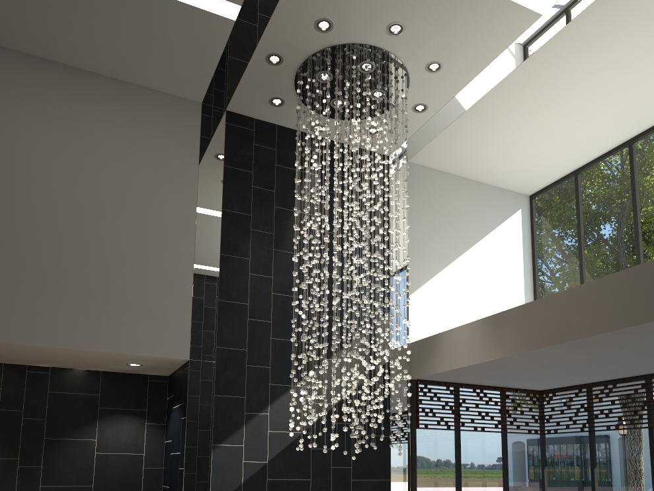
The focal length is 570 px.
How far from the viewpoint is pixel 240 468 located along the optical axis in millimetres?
6070

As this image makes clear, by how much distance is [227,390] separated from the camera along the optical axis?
633 centimetres

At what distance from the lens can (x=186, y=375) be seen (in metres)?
6.32

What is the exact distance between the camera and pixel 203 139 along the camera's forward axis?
23.9 ft

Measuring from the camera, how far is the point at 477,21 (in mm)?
6233

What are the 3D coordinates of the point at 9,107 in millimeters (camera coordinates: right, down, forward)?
(-3294, -1379, 6430)

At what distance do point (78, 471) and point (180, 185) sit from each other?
3.63 metres

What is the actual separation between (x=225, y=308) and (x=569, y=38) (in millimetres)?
4560

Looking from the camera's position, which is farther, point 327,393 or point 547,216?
point 547,216

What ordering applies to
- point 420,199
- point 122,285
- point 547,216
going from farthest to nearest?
point 547,216 → point 420,199 → point 122,285

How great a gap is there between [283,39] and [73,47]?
2.22 meters

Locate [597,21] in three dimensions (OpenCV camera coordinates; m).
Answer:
(2.63, -2.10, 6.21)

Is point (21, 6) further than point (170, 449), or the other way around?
point (170, 449)

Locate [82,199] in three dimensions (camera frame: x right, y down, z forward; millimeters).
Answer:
(-2618, -468, 6411)

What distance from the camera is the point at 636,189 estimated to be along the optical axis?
7745 millimetres

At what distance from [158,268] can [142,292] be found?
334 millimetres

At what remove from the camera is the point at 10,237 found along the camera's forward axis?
5.95 meters

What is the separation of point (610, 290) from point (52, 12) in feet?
19.1

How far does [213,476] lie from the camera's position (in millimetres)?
5914

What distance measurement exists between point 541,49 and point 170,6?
12.3 feet

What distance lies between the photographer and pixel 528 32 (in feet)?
20.8

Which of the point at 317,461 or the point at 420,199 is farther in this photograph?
the point at 420,199

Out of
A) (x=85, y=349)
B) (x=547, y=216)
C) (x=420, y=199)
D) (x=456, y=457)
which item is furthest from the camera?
(x=547, y=216)
